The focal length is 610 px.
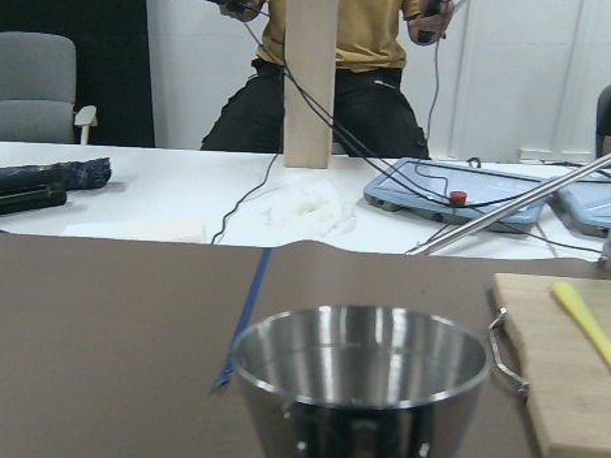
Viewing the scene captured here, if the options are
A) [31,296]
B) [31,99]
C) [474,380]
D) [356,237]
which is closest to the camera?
[474,380]

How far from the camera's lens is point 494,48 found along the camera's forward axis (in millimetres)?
2396

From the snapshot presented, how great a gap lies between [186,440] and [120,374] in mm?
96

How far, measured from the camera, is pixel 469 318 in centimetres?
56.0

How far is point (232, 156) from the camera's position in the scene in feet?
4.388

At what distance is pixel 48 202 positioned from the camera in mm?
1037

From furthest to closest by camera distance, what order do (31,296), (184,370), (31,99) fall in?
(31,99)
(31,296)
(184,370)

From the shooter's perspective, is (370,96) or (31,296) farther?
(370,96)

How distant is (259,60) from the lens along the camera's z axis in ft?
5.585

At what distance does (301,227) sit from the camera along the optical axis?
96.8 centimetres

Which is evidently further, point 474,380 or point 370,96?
point 370,96

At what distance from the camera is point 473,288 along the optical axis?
612 mm

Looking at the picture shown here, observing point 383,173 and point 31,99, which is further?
point 31,99

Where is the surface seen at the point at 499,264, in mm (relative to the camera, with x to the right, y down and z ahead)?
(211, 39, 658)

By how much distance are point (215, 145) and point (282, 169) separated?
324mm

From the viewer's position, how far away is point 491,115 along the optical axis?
8.197 ft

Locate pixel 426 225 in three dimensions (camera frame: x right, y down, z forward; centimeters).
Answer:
(20.1, -0.5, 100.7)

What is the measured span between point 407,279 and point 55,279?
1.177 ft

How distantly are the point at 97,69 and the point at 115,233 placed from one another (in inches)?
63.55

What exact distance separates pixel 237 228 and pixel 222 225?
0.028 meters

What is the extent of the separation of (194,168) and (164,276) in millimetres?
665

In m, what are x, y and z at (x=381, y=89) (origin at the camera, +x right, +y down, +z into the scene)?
(0.195, -0.361, 1.564)

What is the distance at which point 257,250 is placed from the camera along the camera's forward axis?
68.0 cm
